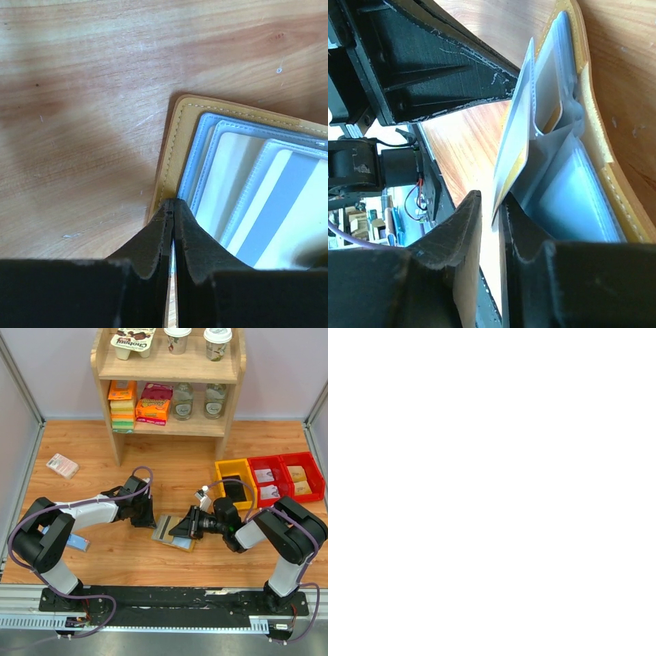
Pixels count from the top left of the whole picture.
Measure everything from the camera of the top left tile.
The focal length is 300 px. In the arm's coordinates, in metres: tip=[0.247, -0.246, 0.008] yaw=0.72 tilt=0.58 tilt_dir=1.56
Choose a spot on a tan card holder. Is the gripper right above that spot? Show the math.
Tan card holder: at (174, 138)
Spot straight below the gripper: (169, 199)
Error right in the image ≈ 0.001 m
Error up in the image ≈ 0.033 m
Image right, in the arm's axes = (cos(yaw), sin(yaw)) = (cos(0.72), sin(0.72)) = (0.752, 0.659)
Image up, in the arm's axes = (-sin(yaw), cos(yaw)) = (-0.659, 0.752)
Move = error right · image right + error up · image up = 0.001 · (0.752, 0.659) + 0.033 · (-0.659, 0.752) = (-0.021, 0.025) m
Target = tip + move = (0.247, -0.246) + (-0.021, 0.025) = (0.226, -0.221) m
Distance to move = √((-0.021)² + 0.025²) = 0.033 m
Lined up (within 0.02 m)? 0.033 ≥ 0.02, so no
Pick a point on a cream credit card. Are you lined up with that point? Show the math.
Cream credit card: at (306, 211)
Spot straight below the gripper: (169, 199)
Error right in the image ≈ 0.052 m
Error up in the image ≈ 0.003 m
Image right, in the arm's axes = (cos(yaw), sin(yaw)) = (cos(0.72), sin(0.72)) = (0.752, 0.659)
Image up, in the arm's axes = (-sin(yaw), cos(yaw)) = (-0.659, 0.752)
Move = error right · image right + error up · image up = 0.052 · (0.752, 0.659) + 0.003 · (-0.659, 0.752) = (0.037, 0.037) m
Target = tip + move = (0.247, -0.246) + (0.037, 0.037) = (0.284, -0.209) m
Distance to move = √(0.037² + 0.037²) = 0.052 m
Lined up (within 0.02 m)? 0.052 ≥ 0.02, so no
